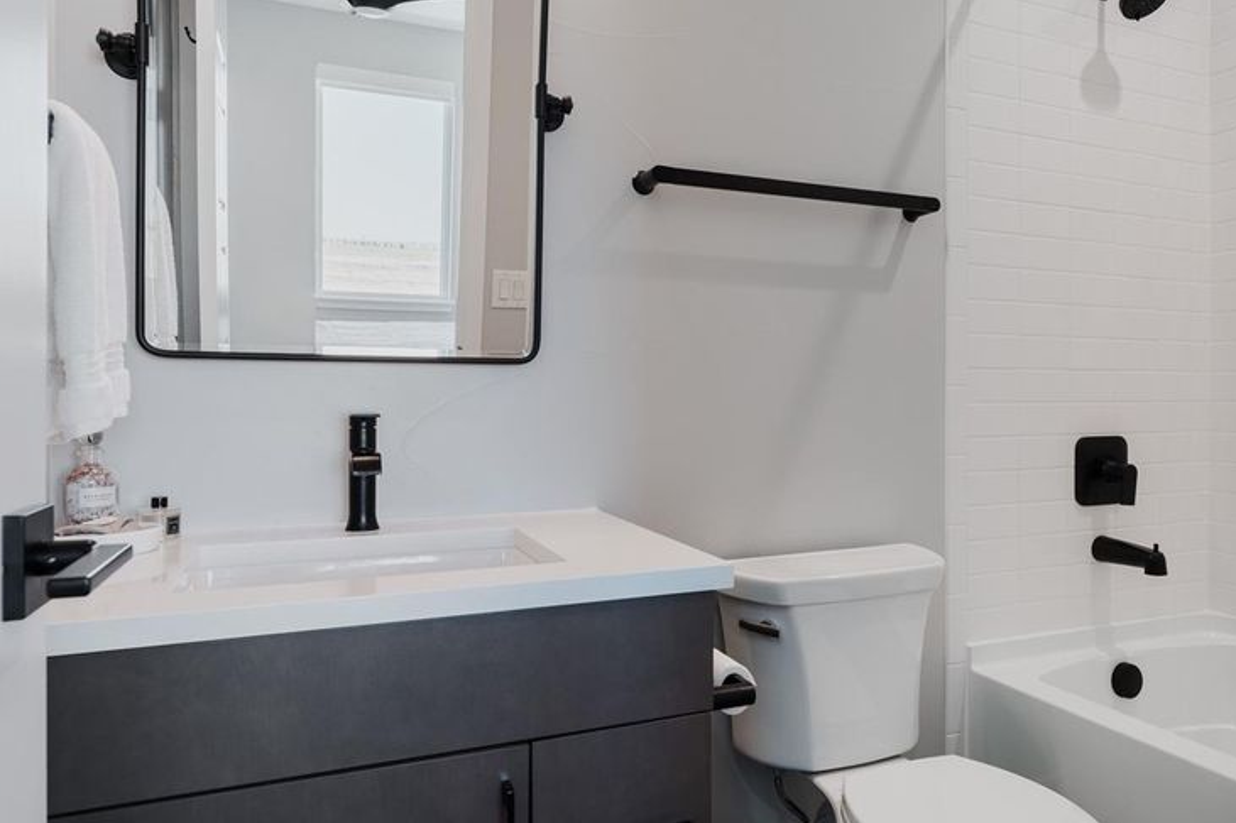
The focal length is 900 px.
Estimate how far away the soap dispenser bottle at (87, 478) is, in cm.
123.4
